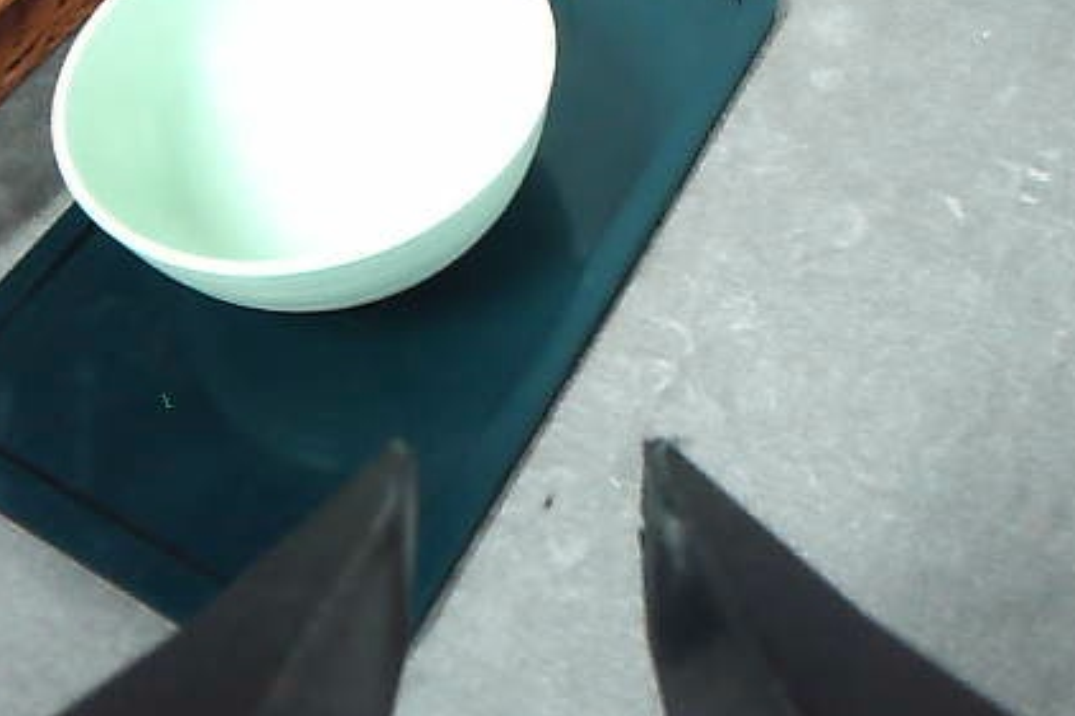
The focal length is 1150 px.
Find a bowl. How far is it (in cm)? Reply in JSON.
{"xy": [301, 108], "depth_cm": 35.8}
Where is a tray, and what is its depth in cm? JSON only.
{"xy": [149, 424], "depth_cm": 31.5}
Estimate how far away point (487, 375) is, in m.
0.31
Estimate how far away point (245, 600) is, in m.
0.09
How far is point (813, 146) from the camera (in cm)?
35.1
